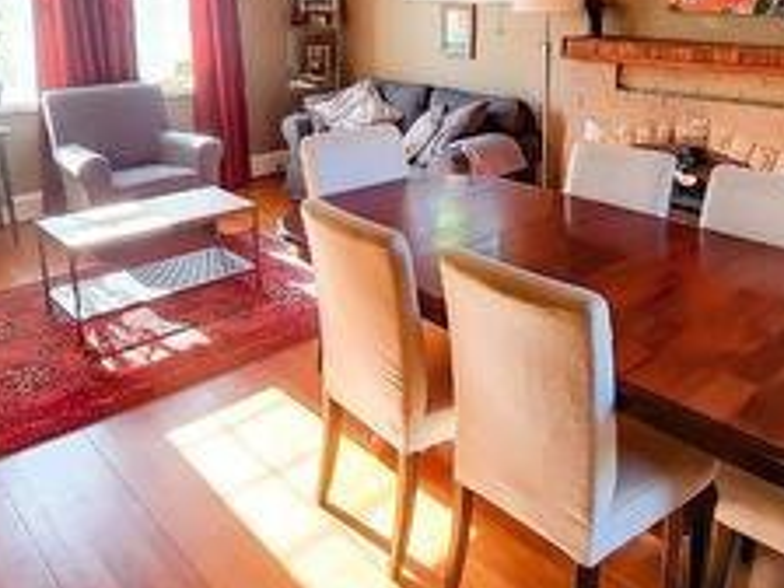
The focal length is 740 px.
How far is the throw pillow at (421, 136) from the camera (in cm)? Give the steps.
Opposite edges: (443, 103), (407, 160)
Actual size ≈ 40.9 cm
Size in pixels = √((443 - 407)² + (160 - 103)²) = 67 px
Distance from the camera = focal length × actual size / size in pixels = 740 × 40.9 / 67 = 451.7 cm
